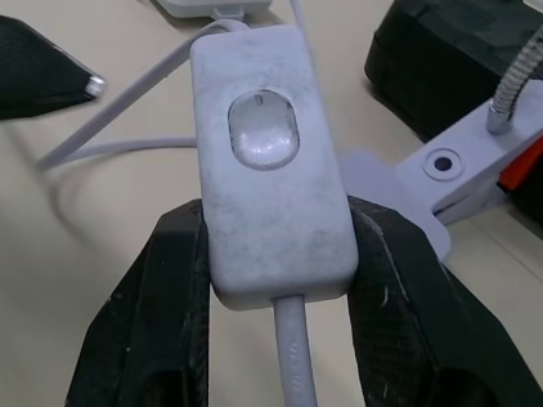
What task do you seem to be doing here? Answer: Gripping a switch on a cord
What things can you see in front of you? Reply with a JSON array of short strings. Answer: ["white inline switch", "white cords", "black gripper fingers", "black pointed object", "black object with a rounded edge", "white bracket with a round hole", "flexible metal tube", "red part", "pale tabletop"]
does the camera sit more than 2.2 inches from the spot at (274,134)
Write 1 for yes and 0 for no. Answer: 1
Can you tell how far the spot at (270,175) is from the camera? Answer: 3.4 inches.
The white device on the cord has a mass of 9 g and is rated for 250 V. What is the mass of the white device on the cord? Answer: The white device on the cord has a mass of 9 g.
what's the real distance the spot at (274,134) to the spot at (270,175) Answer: 0.3 inches.
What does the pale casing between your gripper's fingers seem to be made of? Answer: It seems to be made of hard plastic.
